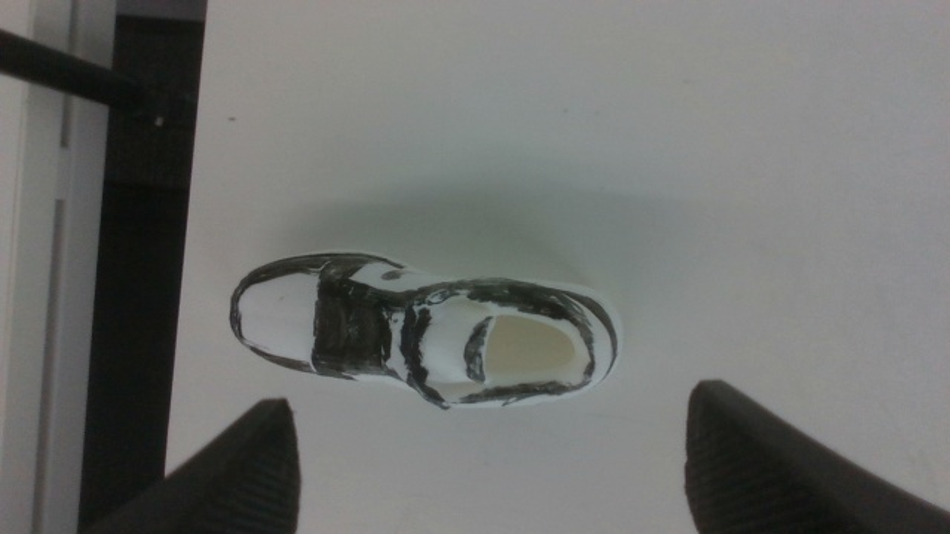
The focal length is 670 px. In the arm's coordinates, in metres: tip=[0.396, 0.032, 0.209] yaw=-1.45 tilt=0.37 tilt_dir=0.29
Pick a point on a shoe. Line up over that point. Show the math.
Shoe: pixel (490, 341)
Going straight down, the gripper lands at: (513, 353)
Gap right in the picture ≈ -0.008 m
Gap up in the picture ≈ 0.005 m
Picture right, in the arm's axes = (cos(yaw), sin(yaw)) = (cos(-1.45), sin(-1.45)) = (0.121, -0.993)
Picture up, in the arm's axes = (-sin(yaw), cos(yaw)) = (0.993, 0.121)
Move = gap right × picture right + gap up × picture up = -0.008 × (0.121, -0.993) + 0.005 × (0.993, 0.121) = (0.004, 0.009) m
New position = tip + move = (0.396, 0.032) + (0.004, 0.009) = (0.400, 0.041) m
Length of the move = √(0.004² + 0.009²) = 0.010 m
Lined up already (within 0.02 m)? 0.010 < 0.02, so yes
